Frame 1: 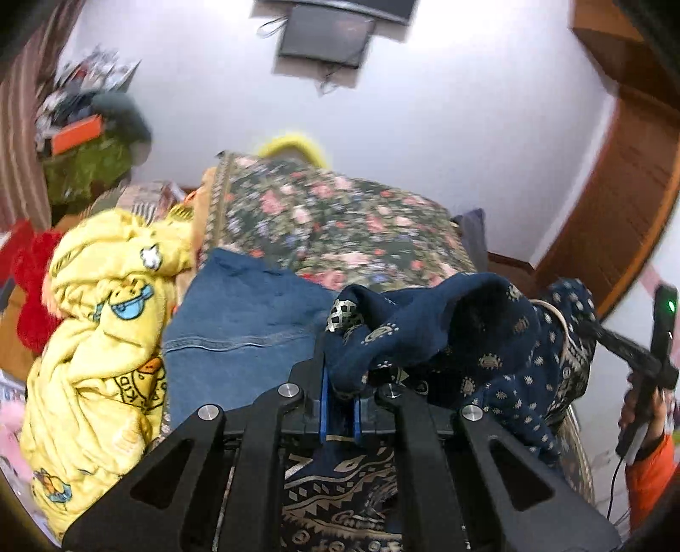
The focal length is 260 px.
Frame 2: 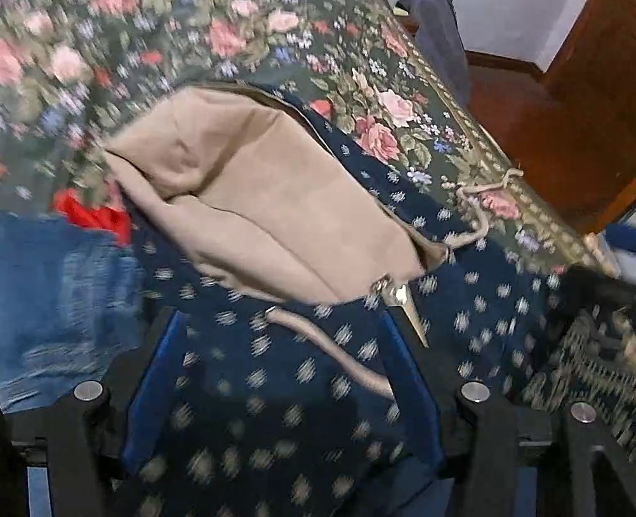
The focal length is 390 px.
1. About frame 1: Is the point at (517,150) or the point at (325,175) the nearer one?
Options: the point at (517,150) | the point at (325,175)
the point at (325,175)
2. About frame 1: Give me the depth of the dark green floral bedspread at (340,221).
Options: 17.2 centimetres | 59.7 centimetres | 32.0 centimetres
59.7 centimetres
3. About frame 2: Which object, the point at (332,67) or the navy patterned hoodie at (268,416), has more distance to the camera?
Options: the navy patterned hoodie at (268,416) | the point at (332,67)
the point at (332,67)
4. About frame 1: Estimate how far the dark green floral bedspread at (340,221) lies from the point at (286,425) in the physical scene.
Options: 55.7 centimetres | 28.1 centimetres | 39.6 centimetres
55.7 centimetres
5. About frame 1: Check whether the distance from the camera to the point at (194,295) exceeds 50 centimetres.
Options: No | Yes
No
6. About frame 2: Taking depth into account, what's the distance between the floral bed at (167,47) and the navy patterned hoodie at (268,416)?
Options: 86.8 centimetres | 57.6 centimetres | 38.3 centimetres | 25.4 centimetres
38.3 centimetres
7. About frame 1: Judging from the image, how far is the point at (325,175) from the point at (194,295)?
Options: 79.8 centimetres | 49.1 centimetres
49.1 centimetres
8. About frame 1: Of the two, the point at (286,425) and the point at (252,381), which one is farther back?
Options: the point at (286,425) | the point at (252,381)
the point at (252,381)
